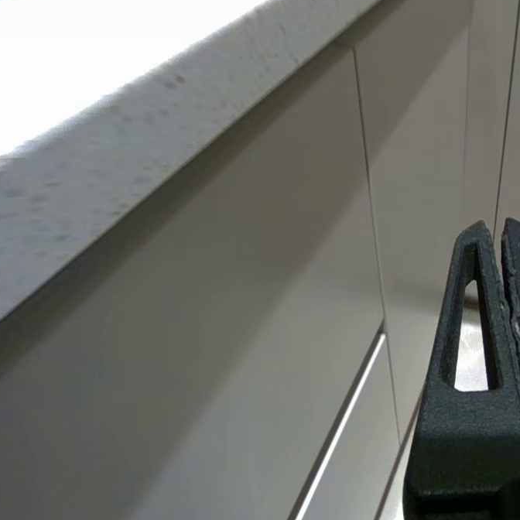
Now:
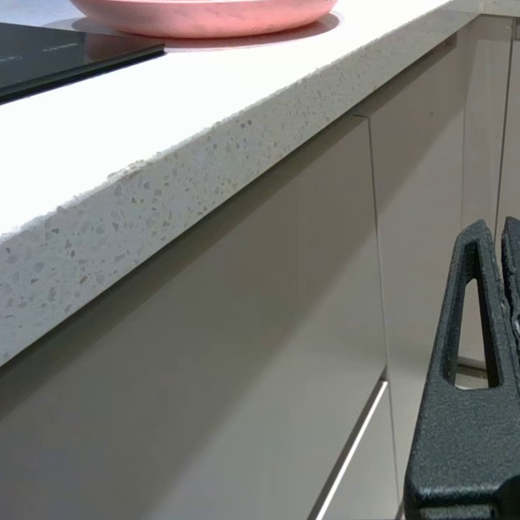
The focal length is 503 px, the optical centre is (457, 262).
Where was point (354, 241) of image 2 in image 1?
[342, 195]
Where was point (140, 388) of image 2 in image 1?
[73, 414]
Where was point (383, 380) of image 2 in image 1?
[381, 333]
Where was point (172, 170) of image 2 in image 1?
[63, 161]
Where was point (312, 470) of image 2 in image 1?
[303, 438]
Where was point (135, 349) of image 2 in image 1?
[58, 374]
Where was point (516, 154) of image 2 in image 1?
out of view
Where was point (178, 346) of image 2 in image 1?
[120, 356]
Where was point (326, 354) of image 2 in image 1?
[313, 322]
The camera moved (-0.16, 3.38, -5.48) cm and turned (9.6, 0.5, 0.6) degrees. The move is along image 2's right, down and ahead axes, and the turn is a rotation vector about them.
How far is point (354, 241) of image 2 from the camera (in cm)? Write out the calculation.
In image 1: (342, 195)
Lens distortion: small
Corrected for the turn = (342, 195) rotated by (-9.6, -0.5, -0.6) degrees = (338, 281)
Disparity in y = 281 − 241 = 40 px
Pixels from centre = 281 − 262 = 19 px
Depth = (focal length × move down − pixels from centre × move ahead) ÷ disparity = (503 × 3.38 − 19 × (-5.48)) ÷ 40 = (1700.14 − (-104.12)) ÷ 40 = 1804.26 ÷ 40 = 45.1 cm
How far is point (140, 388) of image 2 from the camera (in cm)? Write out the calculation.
In image 1: (73, 414)
Lens distortion: small
Corrected for the turn = (73, 414) rotated by (-9.6, -0.5, -0.6) degrees = (41, 518)
Disparity in y = 518 − 388 = 130 px
Pixels from centre = 518 − 262 = 256 px
Depth = (focal length × move down − pixels from centre × move ahead) ÷ disparity = (503 × 3.38 − 256 × (-5.48)) ÷ 130 = (1700.14 − (-1402.88)) ÷ 130 = 3103.02 ÷ 130 = 23.9 cm
